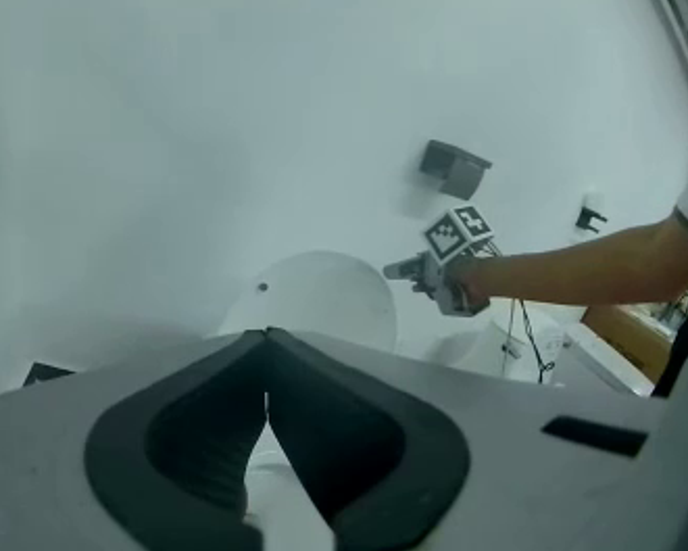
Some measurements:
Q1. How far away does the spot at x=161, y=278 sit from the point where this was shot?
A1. ~30.3 inches.

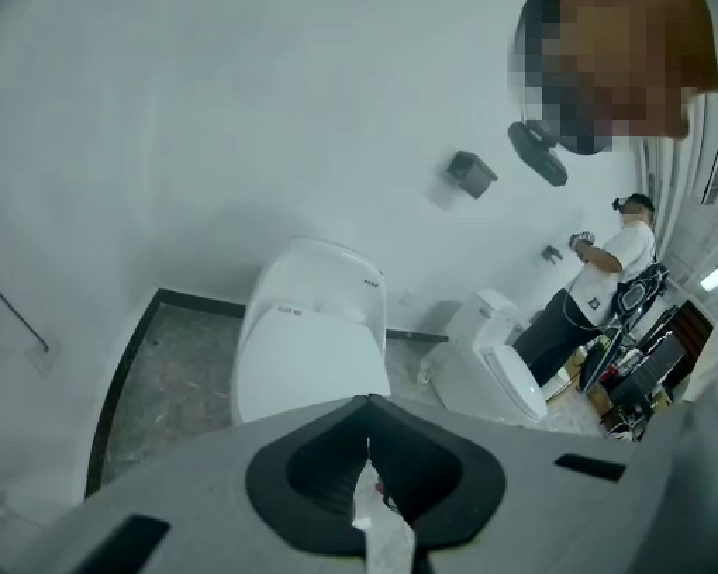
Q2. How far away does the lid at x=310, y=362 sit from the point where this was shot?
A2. ~19.1 inches.

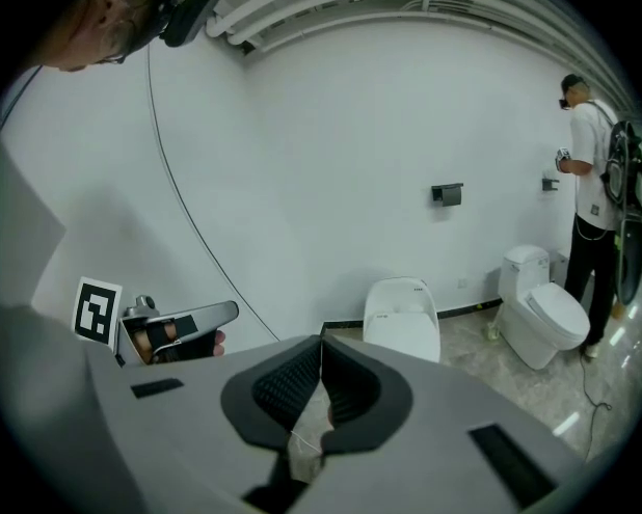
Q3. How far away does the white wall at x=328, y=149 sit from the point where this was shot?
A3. ~36.2 inches.

